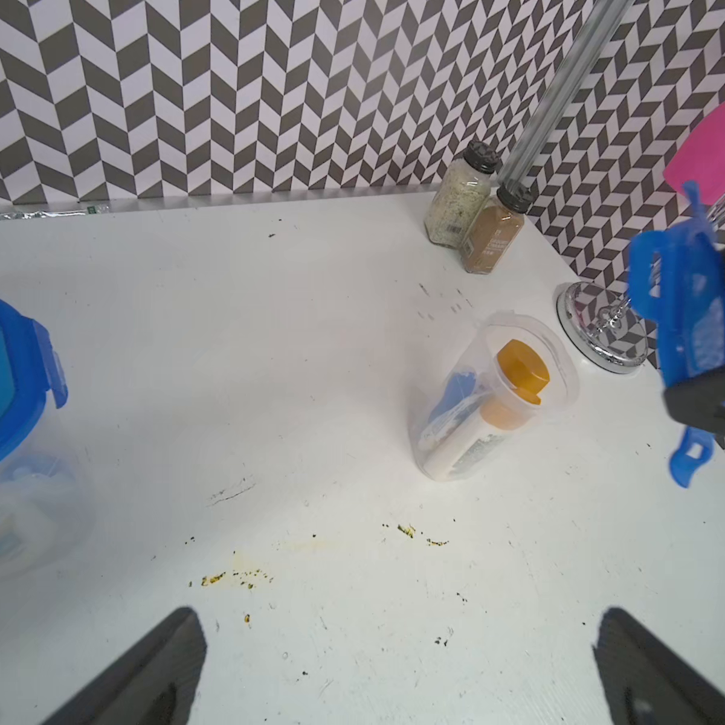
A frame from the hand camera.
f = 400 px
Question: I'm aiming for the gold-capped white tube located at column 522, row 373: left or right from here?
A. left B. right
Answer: B. right

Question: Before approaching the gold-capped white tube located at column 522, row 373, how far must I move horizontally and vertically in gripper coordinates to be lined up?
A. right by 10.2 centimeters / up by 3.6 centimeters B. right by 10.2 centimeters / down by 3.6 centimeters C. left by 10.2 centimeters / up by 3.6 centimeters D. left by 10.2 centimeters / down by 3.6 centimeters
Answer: B. right by 10.2 centimeters / down by 3.6 centimeters

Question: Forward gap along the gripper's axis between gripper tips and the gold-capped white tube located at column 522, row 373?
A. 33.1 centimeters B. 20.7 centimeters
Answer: B. 20.7 centimeters

